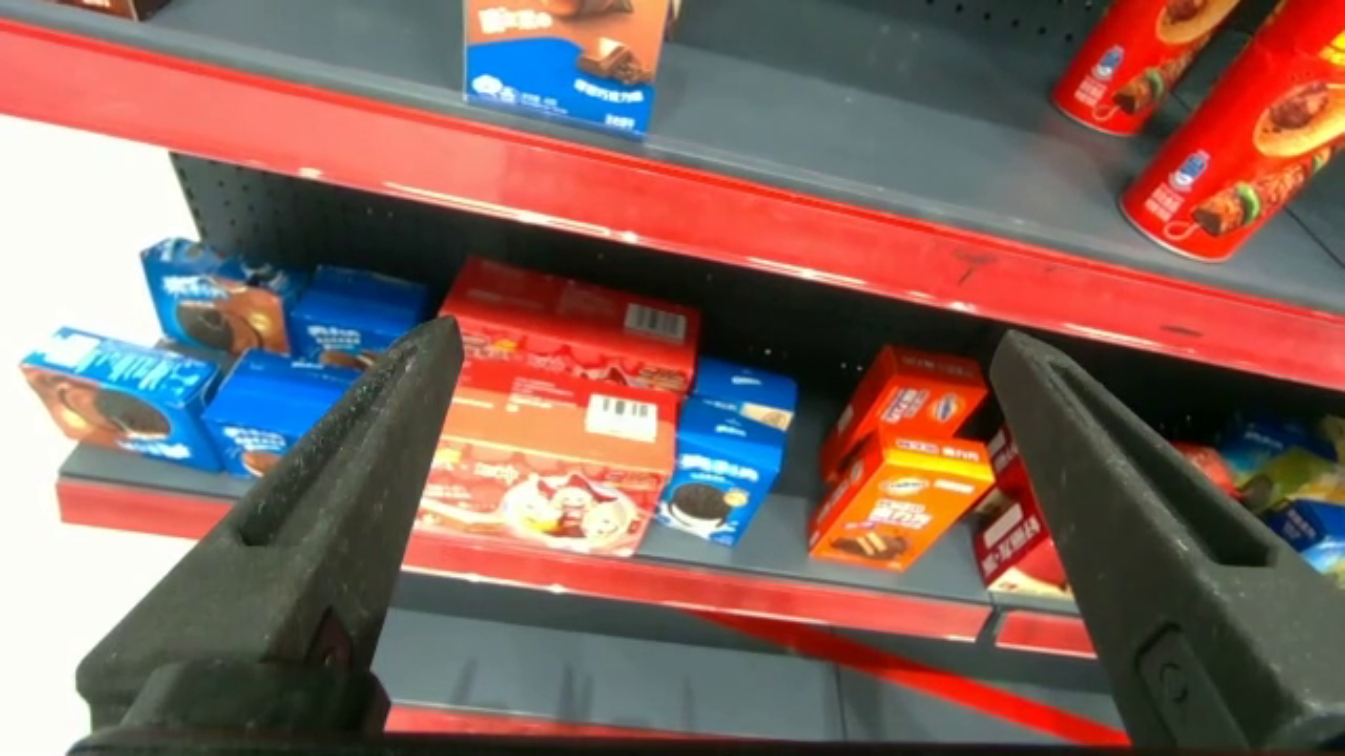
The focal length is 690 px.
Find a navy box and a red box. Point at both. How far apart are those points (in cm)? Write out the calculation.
Navy box: pixel (122, 391), depth ~ 56.6 cm
Red box: pixel (553, 324), depth ~ 63.6 cm
Difference in the image plane ~ 35.4 cm
Depth difference = 63.6 - 56.6 = 7.0 cm
Total distance = sqrt(difference in the image plane**2 + depth difference**2) = sqrt(35.4**2 + 7.0**2) = 36.1 cm
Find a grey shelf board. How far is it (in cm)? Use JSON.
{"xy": [871, 106], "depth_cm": 42.5}
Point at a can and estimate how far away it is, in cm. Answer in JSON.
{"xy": [1146, 40], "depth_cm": 44.4}
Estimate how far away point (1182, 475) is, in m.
0.10
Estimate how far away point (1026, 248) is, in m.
0.36
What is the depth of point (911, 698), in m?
1.05
